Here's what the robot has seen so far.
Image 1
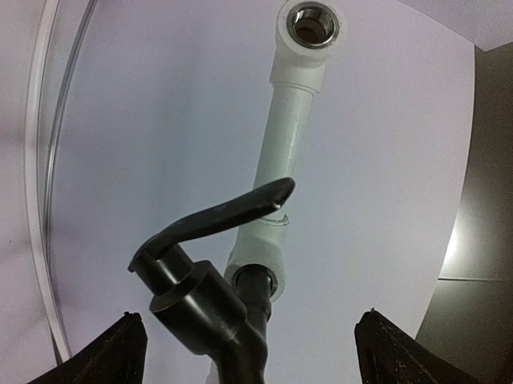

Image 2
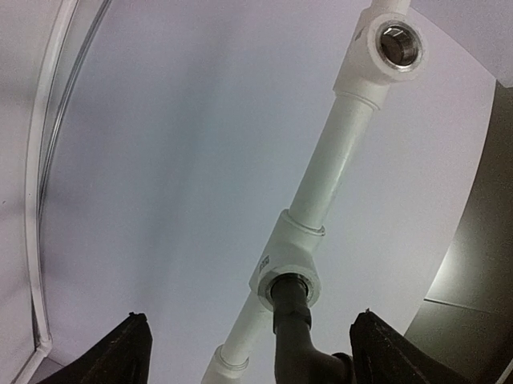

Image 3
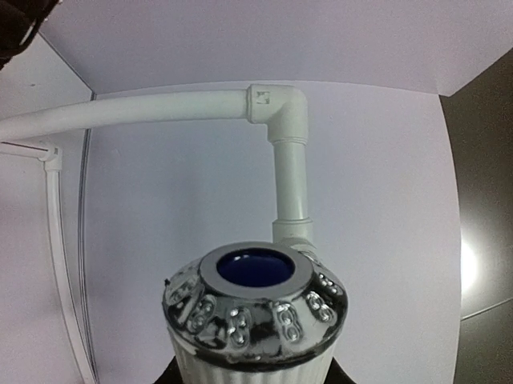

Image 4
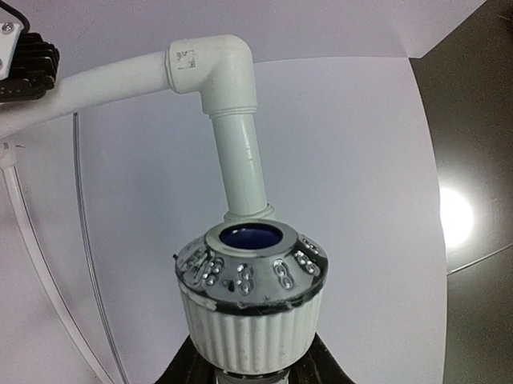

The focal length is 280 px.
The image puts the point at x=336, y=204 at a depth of 24 inches.
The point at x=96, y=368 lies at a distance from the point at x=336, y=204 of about 26 inches.
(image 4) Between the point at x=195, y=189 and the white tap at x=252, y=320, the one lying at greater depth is the point at x=195, y=189.
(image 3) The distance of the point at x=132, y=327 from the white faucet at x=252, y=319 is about 24 inches.
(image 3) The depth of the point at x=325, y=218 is 22 inches.
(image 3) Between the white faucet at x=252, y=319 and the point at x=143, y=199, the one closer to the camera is the white faucet at x=252, y=319.
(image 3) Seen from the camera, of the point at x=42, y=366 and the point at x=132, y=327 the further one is the point at x=132, y=327.
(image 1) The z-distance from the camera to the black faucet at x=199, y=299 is 3 inches.
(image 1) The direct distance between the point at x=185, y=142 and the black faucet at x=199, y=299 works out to 17 inches.
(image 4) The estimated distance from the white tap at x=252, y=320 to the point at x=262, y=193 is 5 inches.
